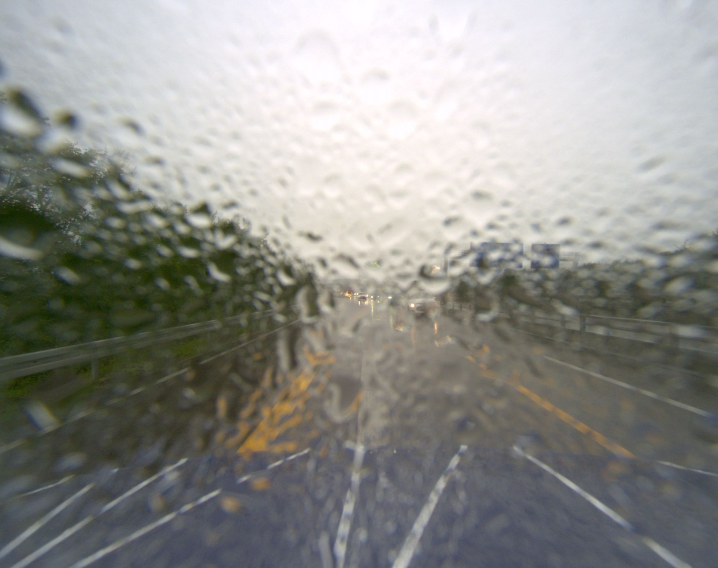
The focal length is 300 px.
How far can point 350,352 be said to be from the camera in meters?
8.23

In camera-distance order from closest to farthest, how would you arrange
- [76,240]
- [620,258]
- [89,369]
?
[89,369], [76,240], [620,258]

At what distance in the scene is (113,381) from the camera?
5736 mm

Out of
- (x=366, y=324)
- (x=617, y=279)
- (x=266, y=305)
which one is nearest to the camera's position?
(x=366, y=324)

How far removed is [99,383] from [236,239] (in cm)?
1757

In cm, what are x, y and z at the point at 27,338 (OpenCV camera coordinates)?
(-863, 143, 787)

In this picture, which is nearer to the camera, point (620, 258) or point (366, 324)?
point (366, 324)

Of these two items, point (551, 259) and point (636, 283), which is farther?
point (551, 259)

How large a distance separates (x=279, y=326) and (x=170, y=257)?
20.5 feet

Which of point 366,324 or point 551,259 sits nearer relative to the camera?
point 366,324

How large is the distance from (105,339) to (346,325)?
365 inches

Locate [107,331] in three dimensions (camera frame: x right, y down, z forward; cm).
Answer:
(-857, 165, 1023)

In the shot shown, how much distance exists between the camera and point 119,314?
10.5m

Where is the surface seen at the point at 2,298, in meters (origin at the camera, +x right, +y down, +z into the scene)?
(-10.22, 0.43, 8.72)

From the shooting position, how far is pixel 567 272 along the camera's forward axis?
56465mm

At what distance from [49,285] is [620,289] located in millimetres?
59165

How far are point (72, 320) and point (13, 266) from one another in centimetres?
203

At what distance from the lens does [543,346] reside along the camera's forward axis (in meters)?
8.66

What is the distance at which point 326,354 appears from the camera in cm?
813

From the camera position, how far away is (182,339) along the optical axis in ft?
25.9

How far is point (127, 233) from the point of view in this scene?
440 inches

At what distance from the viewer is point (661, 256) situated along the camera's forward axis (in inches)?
1602

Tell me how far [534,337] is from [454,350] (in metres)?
3.36
